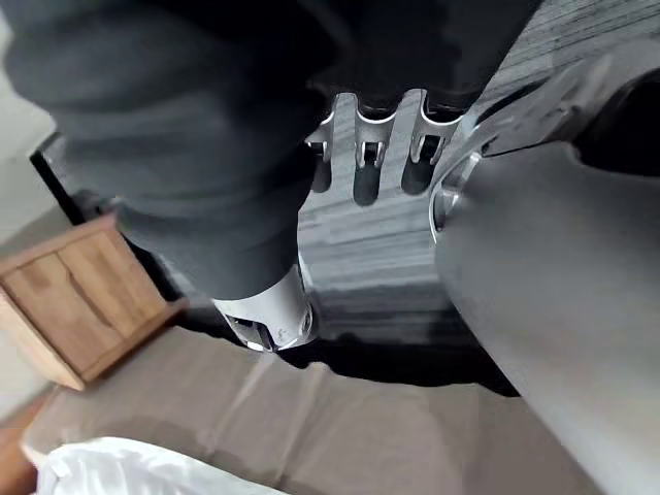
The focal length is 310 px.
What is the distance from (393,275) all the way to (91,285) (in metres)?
0.922

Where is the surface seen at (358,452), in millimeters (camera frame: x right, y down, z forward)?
(55, 296, 476)

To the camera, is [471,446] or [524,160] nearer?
[524,160]

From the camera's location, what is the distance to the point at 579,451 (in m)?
0.104

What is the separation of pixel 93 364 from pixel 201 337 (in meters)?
0.362

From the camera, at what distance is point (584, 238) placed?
0.357 feet

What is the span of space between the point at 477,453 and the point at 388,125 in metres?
0.464

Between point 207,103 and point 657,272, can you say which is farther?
point 657,272

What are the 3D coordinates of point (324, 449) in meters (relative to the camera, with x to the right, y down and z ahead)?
(0.003, 0.305, 0.498)

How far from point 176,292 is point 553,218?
3.566ft

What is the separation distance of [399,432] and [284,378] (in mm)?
268

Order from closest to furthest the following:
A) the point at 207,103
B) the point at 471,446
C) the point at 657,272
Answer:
the point at 207,103 < the point at 657,272 < the point at 471,446

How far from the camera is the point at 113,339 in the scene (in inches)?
39.58

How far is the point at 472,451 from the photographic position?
429 millimetres

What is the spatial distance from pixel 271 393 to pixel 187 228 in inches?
25.10

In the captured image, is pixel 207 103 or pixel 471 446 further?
pixel 471 446

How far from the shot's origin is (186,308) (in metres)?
1.040

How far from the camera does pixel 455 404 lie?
0.496 metres

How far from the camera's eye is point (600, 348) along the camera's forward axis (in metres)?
0.098

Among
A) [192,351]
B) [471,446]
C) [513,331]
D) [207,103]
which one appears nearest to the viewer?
[207,103]

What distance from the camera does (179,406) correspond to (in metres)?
0.685

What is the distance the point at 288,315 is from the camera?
15.1 centimetres

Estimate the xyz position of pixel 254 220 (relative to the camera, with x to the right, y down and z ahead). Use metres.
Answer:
(-0.014, -0.008, 0.066)
